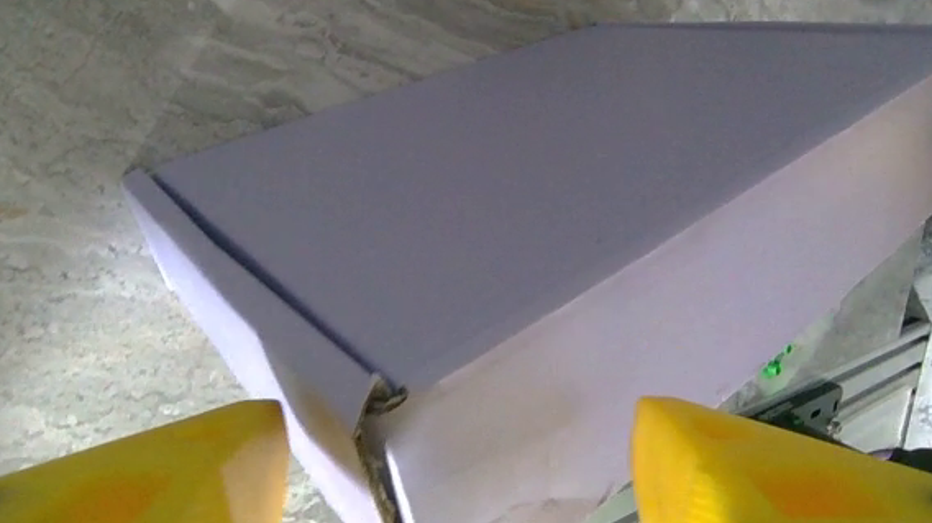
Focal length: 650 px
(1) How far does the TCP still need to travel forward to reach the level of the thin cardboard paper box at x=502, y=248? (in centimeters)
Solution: I'd say 3.0 centimeters.
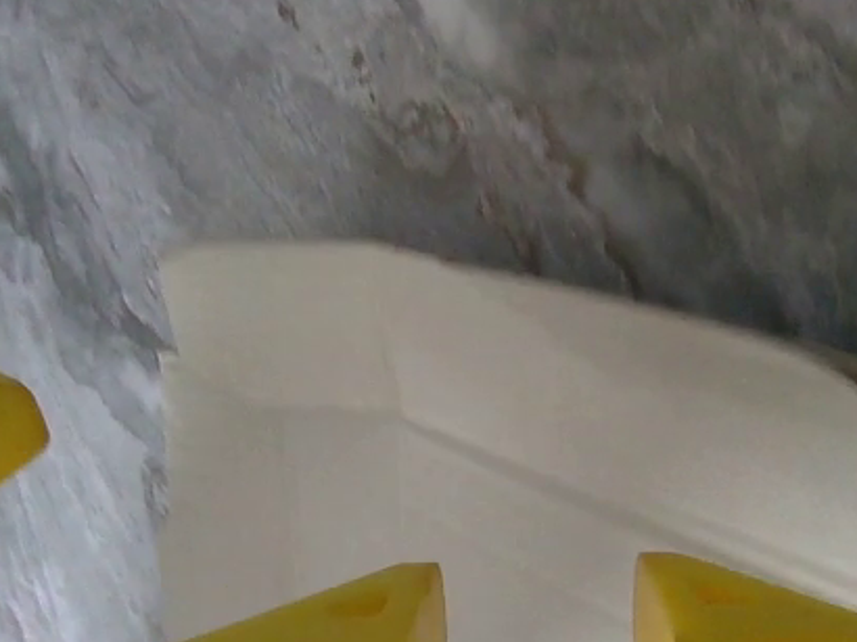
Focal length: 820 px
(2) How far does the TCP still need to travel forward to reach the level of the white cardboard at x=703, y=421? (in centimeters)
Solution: I'd say 3.9 centimeters.
